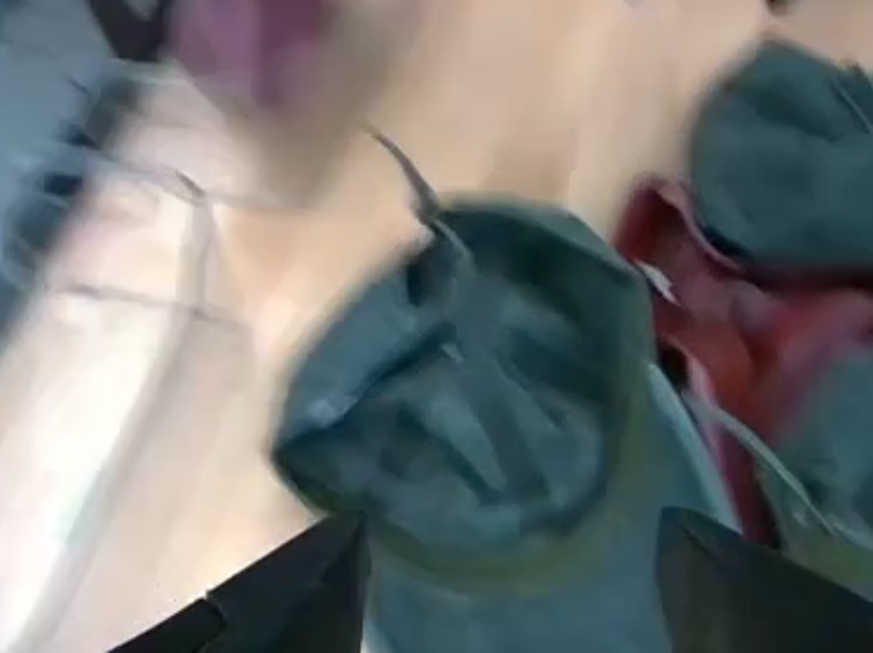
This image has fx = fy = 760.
How far forward is the hat located at <483, 427>, measured from the fingertips along where the gripper points, in centimetres? Number only.
Answer:
23.7
How far do I need to slide sideways to line up with the maroon fabric located at <754, 333>, in centimetres?
Answer:
right 14.5
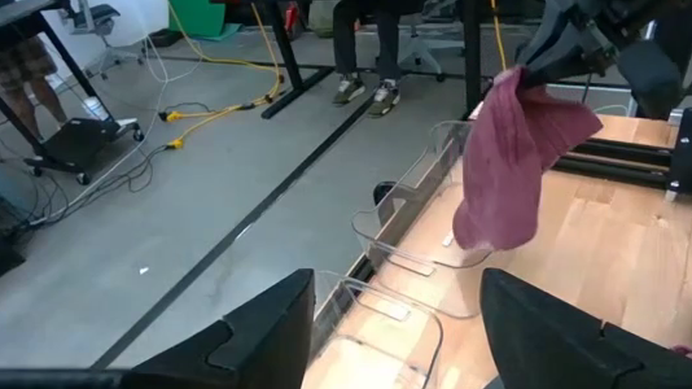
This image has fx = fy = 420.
How far forward is the maroon fabric located at <493, 208>, measured from the fingertips along where the gripper points, in centimetres? Number only.
Answer:
24.7
How far do I need to slide sideways to line up with the maroon fabric located at <493, 208>, in centimetres?
Answer:
right 10.1
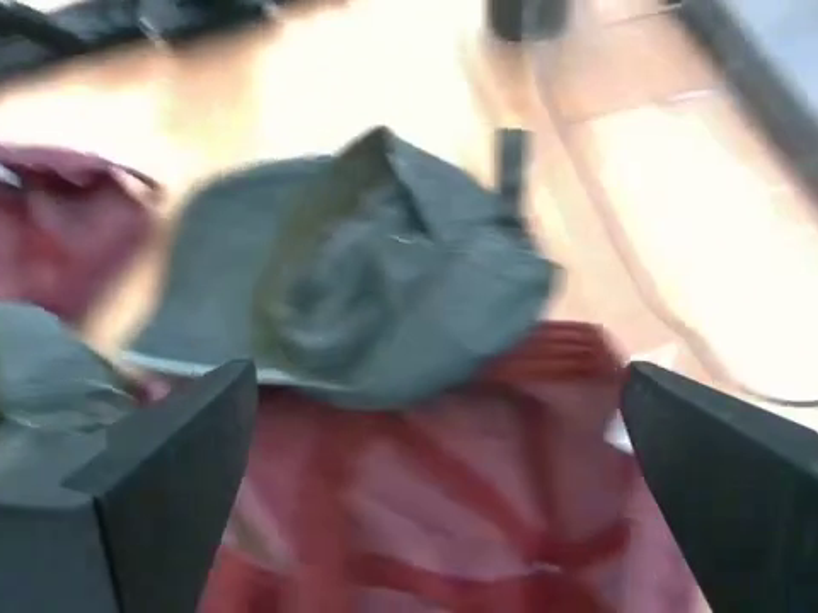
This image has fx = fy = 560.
How far forward is the hat located at <360, 273>, measured from the fingertips along where the gripper points, in centimetres? Number only.
Answer:
23.6
How far do I need to slide sideways to line up with the hat located at <360, 273>, in centimetres?
Answer:
left 2.5
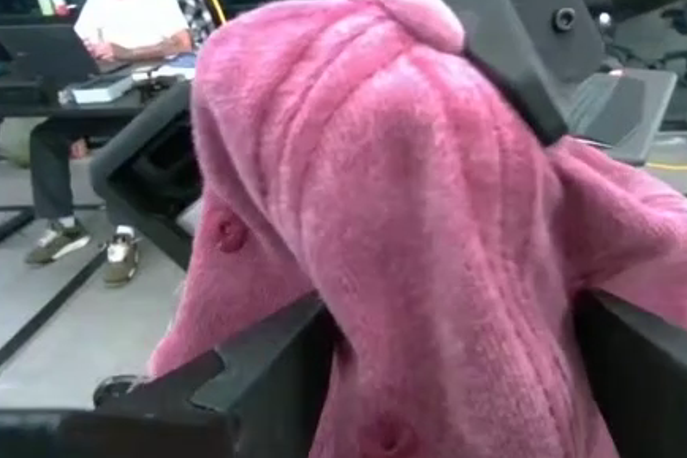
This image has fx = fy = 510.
How far do I need to slide sideways to line up with the button located at <387, 438>, in centimetres?
Answer:
left 1.5
